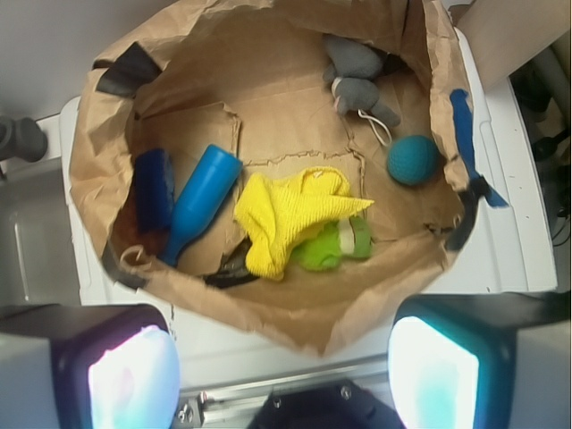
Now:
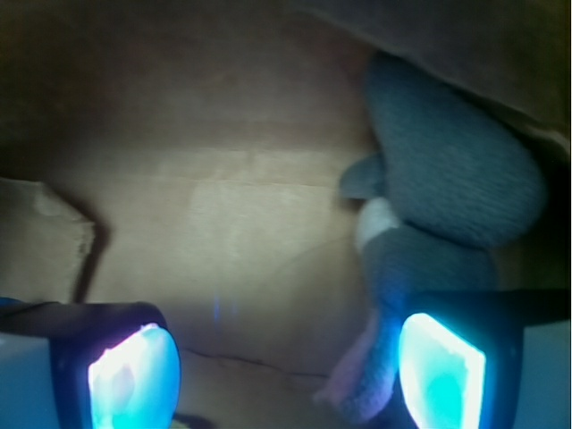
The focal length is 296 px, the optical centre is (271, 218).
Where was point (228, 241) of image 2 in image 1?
[288, 114]
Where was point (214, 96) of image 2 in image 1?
[271, 62]
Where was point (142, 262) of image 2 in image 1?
[257, 130]
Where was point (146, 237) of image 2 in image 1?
[256, 121]
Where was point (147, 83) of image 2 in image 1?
[248, 62]
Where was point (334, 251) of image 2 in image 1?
[327, 107]
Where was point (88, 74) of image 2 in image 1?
[227, 63]
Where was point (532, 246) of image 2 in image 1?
[396, 84]
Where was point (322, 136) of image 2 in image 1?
[311, 68]
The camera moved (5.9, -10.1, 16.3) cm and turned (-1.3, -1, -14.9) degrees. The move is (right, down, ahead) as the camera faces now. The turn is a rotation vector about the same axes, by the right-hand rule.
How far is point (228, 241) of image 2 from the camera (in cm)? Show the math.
Same point in image 1: (288, 114)
Lens distortion: small
With the camera's turn undone = (288, 114) rotated by (1.3, 1, 14.9) degrees = (321, 115)
Parallax in y = 115 − 241 = -126 px
Pixels from centre = 115 − 218 = -103 px
Depth = (focal length × move down − pixels from centre × move ahead) / parallax = (296 × (-10.1) − (-103) × 16.3) / (-126) = (-2989.6 − (-1678.9)) / (-126) = -1310.7 / (-126) = 10.4 cm
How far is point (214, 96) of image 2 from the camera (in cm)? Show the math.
Same point in image 1: (271, 62)
Lens distortion: small
With the camera's turn undone = (271, 62) rotated by (1.3, 1, 14.9) degrees = (318, 59)
Parallax in x = 318 − 214 = 104 px
Pixels from centre = 318 − 271 = 47 px
Depth = (focal length × move right − pixels from centre × move ahead) / parallax = (296 × 5.9 − 47 × 16.3) / 104 = (1746.4 − 766.1) / 104 = 980.3 / 104 = 9.4 cm
